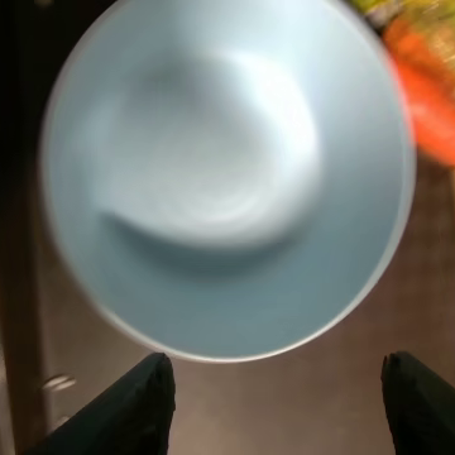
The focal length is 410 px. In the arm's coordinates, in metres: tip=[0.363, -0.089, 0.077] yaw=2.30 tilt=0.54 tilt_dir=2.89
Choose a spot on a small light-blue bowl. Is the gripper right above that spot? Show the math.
Small light-blue bowl: pixel (220, 178)
Going straight down, the gripper lands at: (199, 292)
Offset right in the picture ≈ 0.015 m
Offset up in the picture ≈ 0.040 m
Picture right, in the arm's axes = (cos(yaw), sin(yaw)) = (cos(2.30), sin(2.30)) = (-0.666, 0.746)
Picture up, in the arm's axes = (-sin(yaw), cos(yaw)) = (-0.746, -0.666)
Move = offset right * picture right + offset up * picture up = 0.015 * (-0.666, 0.746) + 0.040 * (-0.746, -0.666) = (-0.040, -0.015) m
New position = tip + move = (0.363, -0.089) + (-0.040, -0.015) = (0.323, -0.104) m
Length of the move = sqrt((-0.040)^2 + (-0.015)^2) = 0.043 m
Lined up (within 0.02 m)? 0.043 >= 0.02, so no
